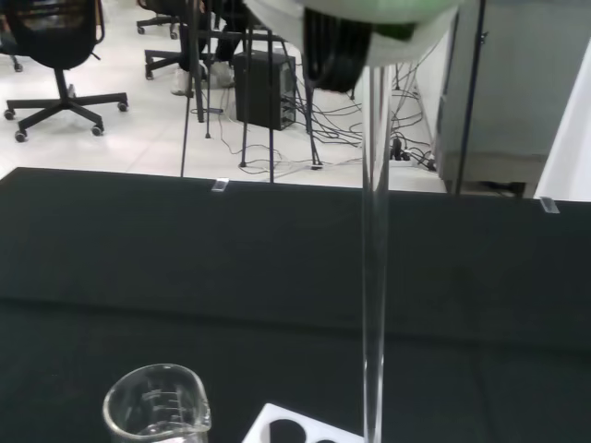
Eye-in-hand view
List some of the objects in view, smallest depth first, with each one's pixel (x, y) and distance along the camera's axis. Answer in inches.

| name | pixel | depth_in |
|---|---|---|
| glass beaker | [159, 402] | 17.2 |
| grey metal cabinet | [533, 51] | 77.7 |
| black office chair | [60, 35] | 107.7 |
| black office chair | [8, 46] | 115.3 |
| black computer tower | [282, 97] | 117.6 |

